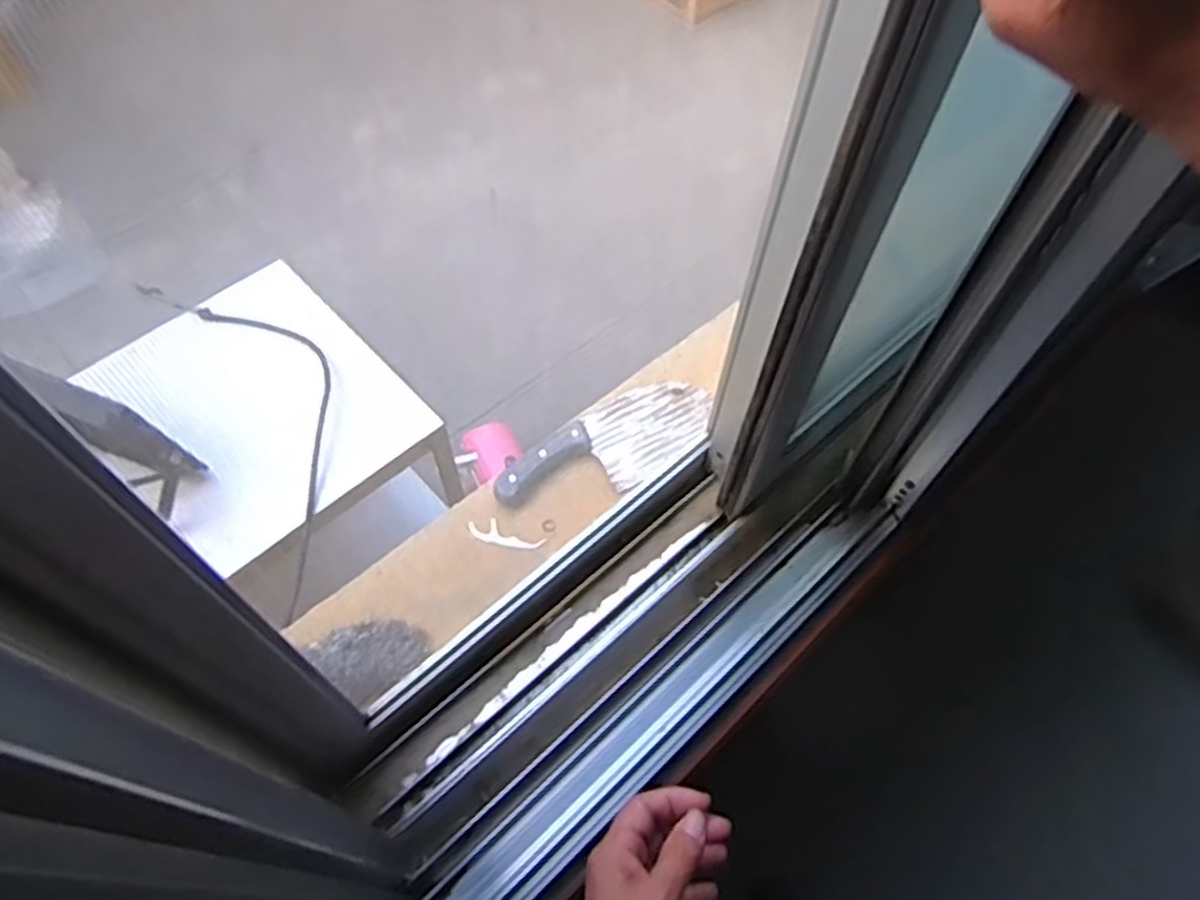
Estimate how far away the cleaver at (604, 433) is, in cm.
76.0
